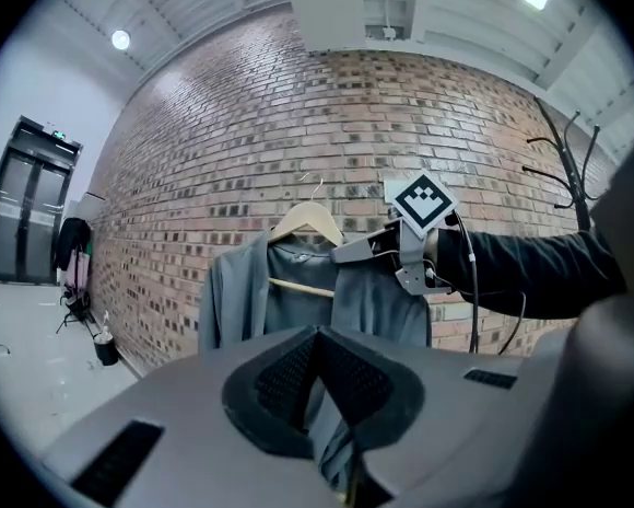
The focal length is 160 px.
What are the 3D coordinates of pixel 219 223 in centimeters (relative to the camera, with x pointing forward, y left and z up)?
(70.7, 46.4, 13.7)

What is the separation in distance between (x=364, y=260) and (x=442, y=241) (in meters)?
0.112

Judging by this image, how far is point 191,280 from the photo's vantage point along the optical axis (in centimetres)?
71.8

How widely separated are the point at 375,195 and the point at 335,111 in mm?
506

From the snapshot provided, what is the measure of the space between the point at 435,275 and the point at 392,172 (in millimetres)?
544

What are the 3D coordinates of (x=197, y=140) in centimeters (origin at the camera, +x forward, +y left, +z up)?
(81.9, 81.5, 74.9)

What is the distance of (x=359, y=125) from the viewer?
2.030ft

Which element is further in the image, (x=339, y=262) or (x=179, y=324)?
(x=179, y=324)

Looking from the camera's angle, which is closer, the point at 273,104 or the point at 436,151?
the point at 436,151

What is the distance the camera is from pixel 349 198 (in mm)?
603

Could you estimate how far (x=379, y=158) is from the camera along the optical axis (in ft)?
1.940

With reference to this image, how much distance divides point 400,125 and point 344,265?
768 mm

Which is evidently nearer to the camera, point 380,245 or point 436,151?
point 380,245

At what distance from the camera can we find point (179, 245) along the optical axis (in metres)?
0.755

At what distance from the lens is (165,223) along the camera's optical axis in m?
0.802

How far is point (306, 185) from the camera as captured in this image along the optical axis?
0.639m

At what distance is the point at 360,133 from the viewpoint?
24.21 inches
